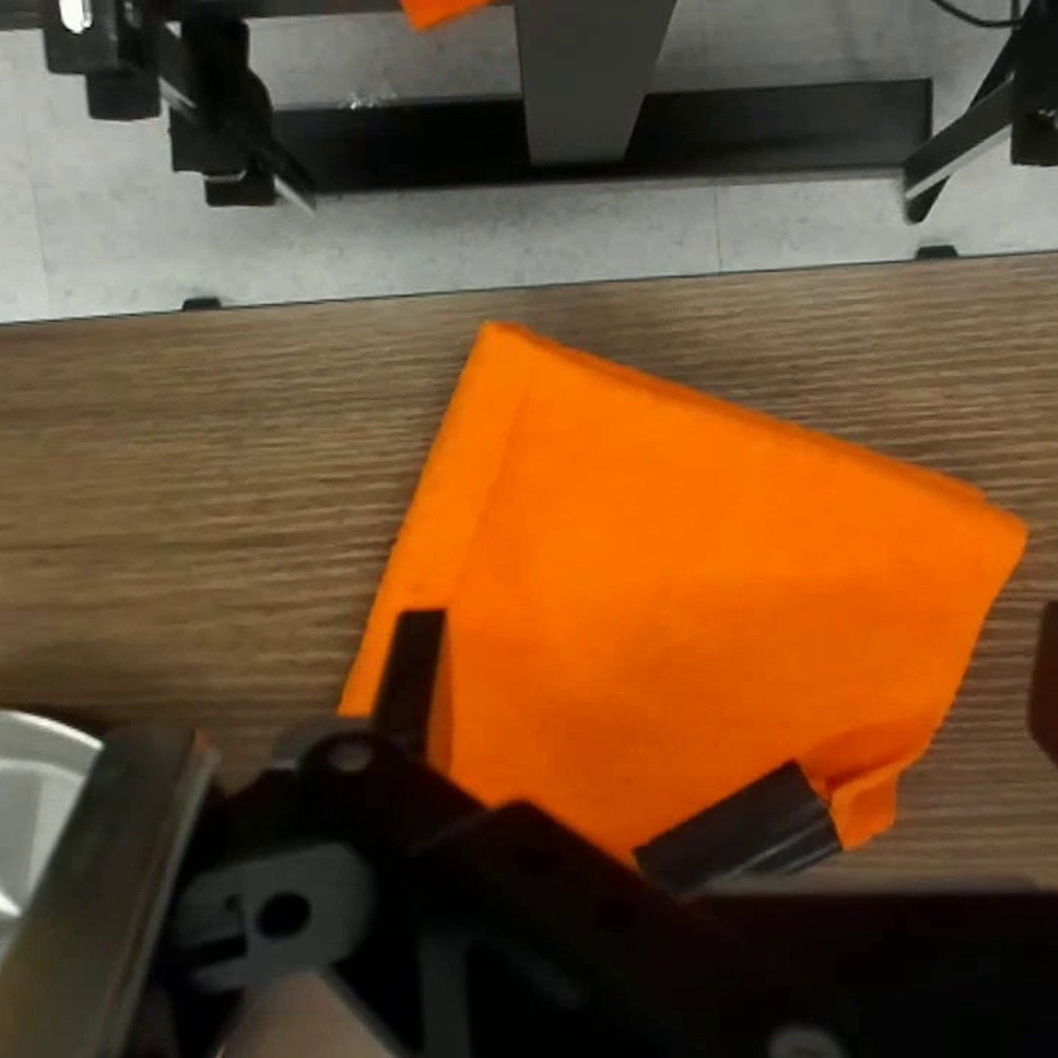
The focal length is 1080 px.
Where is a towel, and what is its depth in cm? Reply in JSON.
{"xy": [713, 582], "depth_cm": 30.4}
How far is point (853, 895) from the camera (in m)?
0.097
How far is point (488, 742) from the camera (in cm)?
31.7
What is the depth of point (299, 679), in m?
0.320
